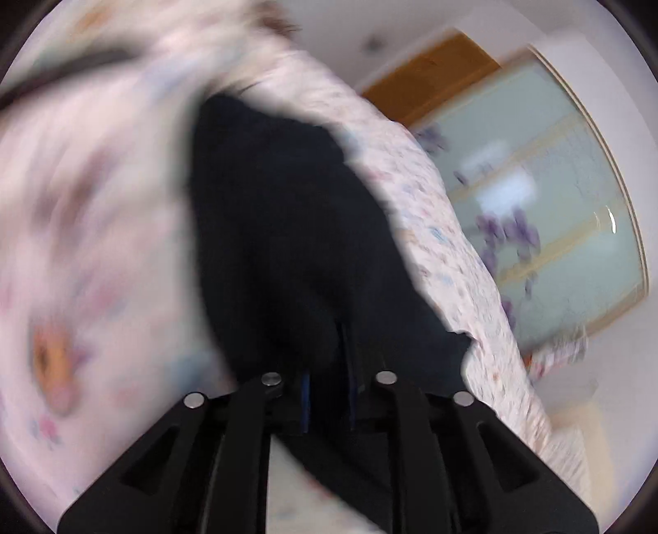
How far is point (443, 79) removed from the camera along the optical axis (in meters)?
2.018

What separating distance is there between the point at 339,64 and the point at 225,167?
2.998 metres

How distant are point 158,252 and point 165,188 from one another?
3.6 centimetres

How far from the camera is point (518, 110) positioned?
1.386 metres

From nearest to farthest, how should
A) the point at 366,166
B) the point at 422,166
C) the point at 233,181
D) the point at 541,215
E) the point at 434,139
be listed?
the point at 233,181 < the point at 366,166 < the point at 422,166 < the point at 541,215 < the point at 434,139

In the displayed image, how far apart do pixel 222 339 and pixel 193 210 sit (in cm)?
6.8

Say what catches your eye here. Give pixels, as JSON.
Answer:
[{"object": "floral sheet", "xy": [82, 246]}]

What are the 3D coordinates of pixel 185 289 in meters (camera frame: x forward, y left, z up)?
(0.105, 0.067, -0.010)

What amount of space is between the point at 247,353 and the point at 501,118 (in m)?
2.465

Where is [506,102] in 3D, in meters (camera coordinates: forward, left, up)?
(1.428, -1.552, 1.456)

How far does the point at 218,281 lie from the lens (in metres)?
0.116

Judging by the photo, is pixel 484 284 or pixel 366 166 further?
pixel 484 284

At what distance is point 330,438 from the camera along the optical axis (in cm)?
11.8

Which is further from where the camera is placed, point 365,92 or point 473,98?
point 365,92

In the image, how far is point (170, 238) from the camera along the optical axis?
10.4cm

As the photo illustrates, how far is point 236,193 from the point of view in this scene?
0.137 metres

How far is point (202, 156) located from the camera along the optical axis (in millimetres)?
129

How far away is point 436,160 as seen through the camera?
6.341 feet
